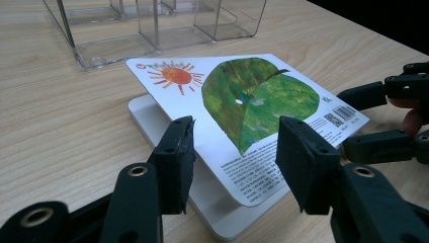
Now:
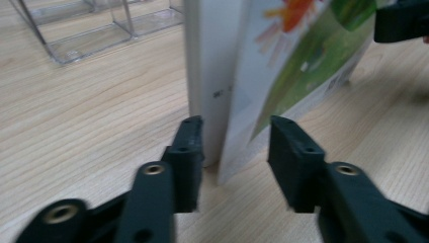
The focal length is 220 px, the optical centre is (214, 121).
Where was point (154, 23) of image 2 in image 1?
[177, 39]
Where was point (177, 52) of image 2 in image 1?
hidden
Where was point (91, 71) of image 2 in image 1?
[113, 79]
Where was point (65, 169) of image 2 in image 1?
[81, 178]
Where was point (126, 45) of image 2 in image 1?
[149, 57]
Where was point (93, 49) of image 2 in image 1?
[117, 57]
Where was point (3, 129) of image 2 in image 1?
[23, 128]
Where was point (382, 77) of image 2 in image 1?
[391, 122]
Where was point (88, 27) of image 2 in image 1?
[113, 34]
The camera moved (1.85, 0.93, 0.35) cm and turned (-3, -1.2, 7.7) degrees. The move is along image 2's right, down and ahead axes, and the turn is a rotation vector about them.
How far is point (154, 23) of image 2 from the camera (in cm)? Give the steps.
Same point in image 1: (177, 39)
Lens distortion: small
Without the rotation = (177, 39) rotated by (3, 1.2, -7.7) degrees = (169, 32)
Parallax in x = 169 - 154 = 15 px
Pixels from centre = 169 - 214 = -45 px
Depth = (focal length * move right - pixels from centre * move ahead) / parallax = (220 * 1.85 - (-45) * 0.35) / 15 = (407 - (-15.75)) / 15 = 422.75 / 15 = 28.2 cm
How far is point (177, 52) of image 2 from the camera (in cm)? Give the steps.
Same point in image 1: hidden, so can't triangulate
Estimated depth: about 23.7 cm
